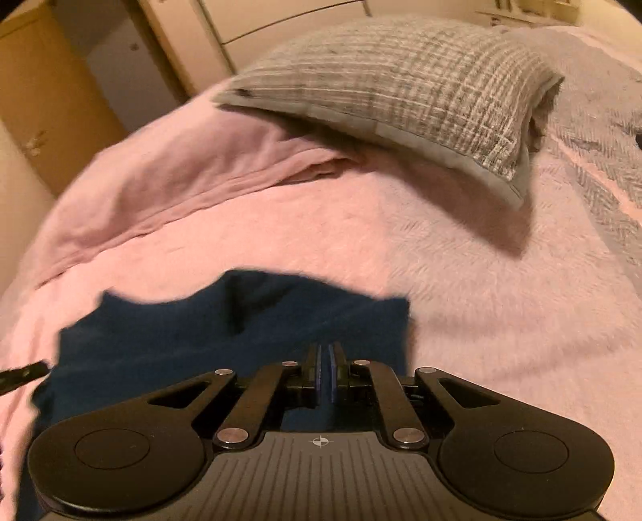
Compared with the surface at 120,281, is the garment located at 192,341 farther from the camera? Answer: No.
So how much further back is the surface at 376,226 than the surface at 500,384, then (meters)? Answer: 0.102 meters.
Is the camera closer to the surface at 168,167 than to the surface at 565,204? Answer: No.
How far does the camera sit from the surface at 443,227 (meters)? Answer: 0.205 meters.
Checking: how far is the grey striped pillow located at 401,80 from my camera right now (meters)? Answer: 0.202 meters.
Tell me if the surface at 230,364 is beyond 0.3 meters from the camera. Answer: No.
